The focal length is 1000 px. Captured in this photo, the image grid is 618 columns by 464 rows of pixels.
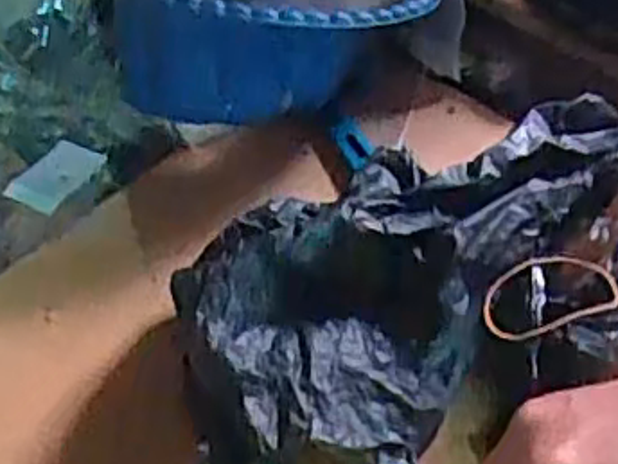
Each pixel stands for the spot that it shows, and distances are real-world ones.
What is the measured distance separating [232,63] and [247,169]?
0.087m

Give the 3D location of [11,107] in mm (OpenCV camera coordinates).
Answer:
(-233, -99, 796)

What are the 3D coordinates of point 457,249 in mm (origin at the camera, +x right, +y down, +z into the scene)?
(83, 9, 562)

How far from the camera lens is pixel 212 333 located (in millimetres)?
536

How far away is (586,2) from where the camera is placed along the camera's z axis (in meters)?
0.716

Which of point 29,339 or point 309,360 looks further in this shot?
point 29,339

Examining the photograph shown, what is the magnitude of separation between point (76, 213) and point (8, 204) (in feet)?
0.162

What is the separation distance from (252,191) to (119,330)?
15.3 centimetres

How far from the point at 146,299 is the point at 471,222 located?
0.211 m

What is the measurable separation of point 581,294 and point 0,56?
18.96 inches

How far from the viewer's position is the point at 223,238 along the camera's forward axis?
63.9 centimetres

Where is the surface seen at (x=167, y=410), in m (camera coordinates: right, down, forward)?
(-0.080, 0.101, 0.592)

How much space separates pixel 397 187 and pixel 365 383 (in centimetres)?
13.1

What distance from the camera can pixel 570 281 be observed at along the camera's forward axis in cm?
58.6

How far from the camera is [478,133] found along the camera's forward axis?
730mm

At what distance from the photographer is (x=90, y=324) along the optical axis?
2.093ft

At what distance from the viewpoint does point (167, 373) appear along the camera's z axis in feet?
1.983

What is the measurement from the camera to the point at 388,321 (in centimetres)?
60.1

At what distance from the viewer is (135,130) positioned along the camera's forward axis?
0.795m
